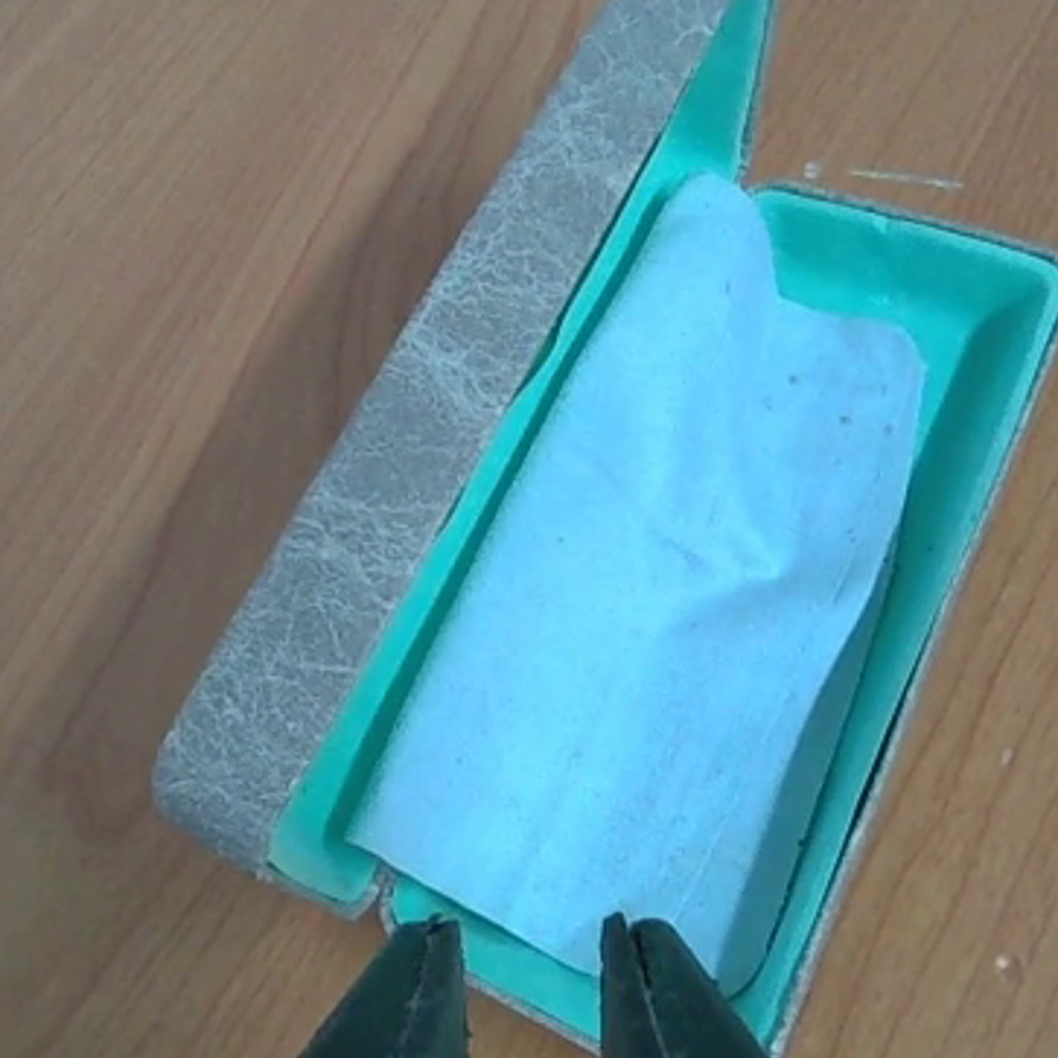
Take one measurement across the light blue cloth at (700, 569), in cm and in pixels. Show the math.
Actual size ≈ 13.1 cm
Opposite edges: (533, 942), (817, 312)
Size in the image = √((817 − 533)² + (942 − 312)²) = 691 px
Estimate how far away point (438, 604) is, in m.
0.190
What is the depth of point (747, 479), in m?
0.209
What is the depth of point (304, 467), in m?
0.236
